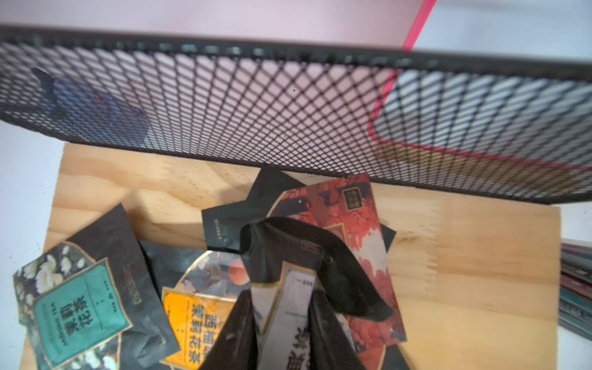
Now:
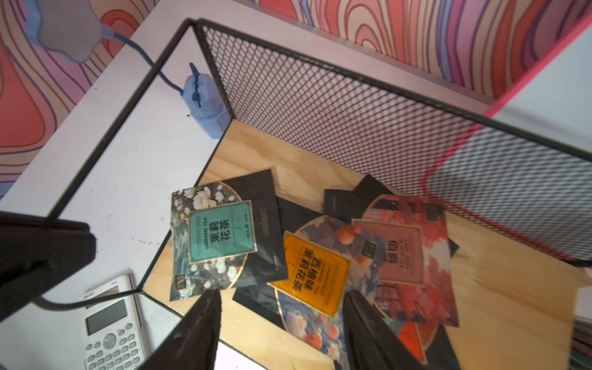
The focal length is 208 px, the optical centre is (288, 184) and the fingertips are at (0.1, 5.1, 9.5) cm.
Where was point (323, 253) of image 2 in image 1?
[217, 304]
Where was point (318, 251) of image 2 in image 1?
[210, 303]
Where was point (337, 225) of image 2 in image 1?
[227, 260]
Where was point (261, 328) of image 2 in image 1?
out of view
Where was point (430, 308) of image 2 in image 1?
[368, 328]
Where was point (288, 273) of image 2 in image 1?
[179, 343]
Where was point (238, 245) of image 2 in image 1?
[105, 325]
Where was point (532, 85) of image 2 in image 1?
out of view
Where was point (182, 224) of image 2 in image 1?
[28, 319]
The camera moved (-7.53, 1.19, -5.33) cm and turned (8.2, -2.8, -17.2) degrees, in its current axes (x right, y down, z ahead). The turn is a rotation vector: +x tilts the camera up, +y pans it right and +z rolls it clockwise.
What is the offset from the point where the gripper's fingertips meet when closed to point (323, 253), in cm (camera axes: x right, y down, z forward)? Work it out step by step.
Same point in image 1: (217, 304)
Lens distortion: small
With the camera's turn undone = (217, 304) rotated by (-8.2, 2.8, 17.2) degrees = (183, 316)
Parallax in x = 183 − 323 = -140 px
Pixels from centre = 183 − 288 = -105 px
Depth = (focal length × move right − pixels from centre × move ahead) / parallax = (208 × (-7.53) − (-105) × (-5.33)) / (-140) = (-1566.24 − 559.65) / (-140) = -2125.89 / (-140) = 15.2 cm
Right of the camera ≈ 2.6 cm
Down from the camera ≈ 4.7 cm
From the fingertips = (right, down, depth) − fingertips = (2.6, 4.7, 15.2) − (0.1, 5.1, 9.5) = (2.5, -0.4, 5.7) cm
Is that point where the fingertips would close? no
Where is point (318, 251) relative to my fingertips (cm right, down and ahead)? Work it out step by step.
Same point in image 1: (210, 303)
Lens distortion: small
With the camera's turn undone = (210, 303) rotated by (-8.2, 2.8, 17.2) degrees = (177, 312)
Parallax in x = 177 − 318 = -141 px
Pixels from centre = 177 − 288 = -111 px
Depth = (focal length × move right − pixels from centre × move ahead) / parallax = (208 × (-7.53) − (-111) × (-5.33)) / (-141) = (-1566.24 − 591.63) / (-141) = -2157.87 / (-141) = 15.3 cm
Right of the camera ≈ 2.3 cm
Down from the camera ≈ 4.6 cm
From the fingertips = (right, down, depth) − fingertips = (2.3, 4.6, 15.3) − (0.1, 5.1, 9.5) = (2.2, -0.5, 5.8) cm
Is that point where the fingertips would close? no
